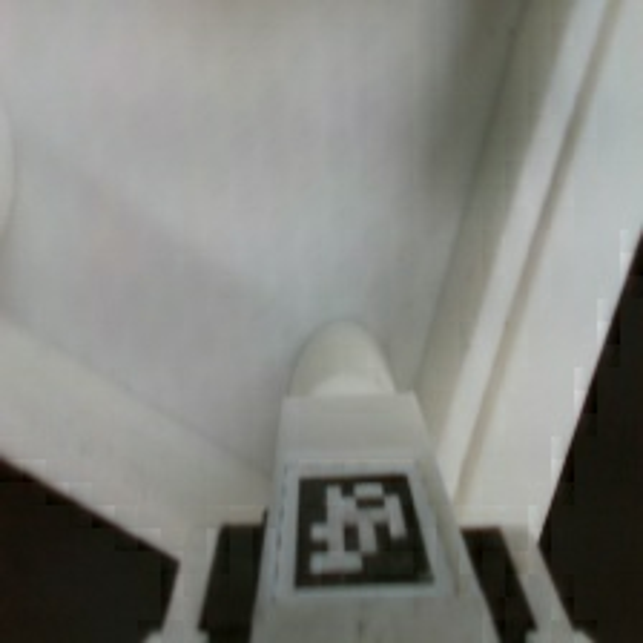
(1) Which object, pixel 598,526 or pixel 564,383, has more distance to the camera?
Solution: pixel 598,526
(2) Depth to pixel 210,144, please.
Solution: approximately 12.7 centimeters
(3) Guess how far pixel 119,615 is from the lens.
Solution: approximately 15.0 centimeters
(4) Find the distance between pixel 598,526 and pixel 210,144.
Solution: approximately 14.0 centimeters
(5) Distance of pixel 414,193 from the lens?
Solution: approximately 13.1 centimeters
(6) How far back from the lens is pixel 578,210?
Solution: approximately 10.7 centimeters
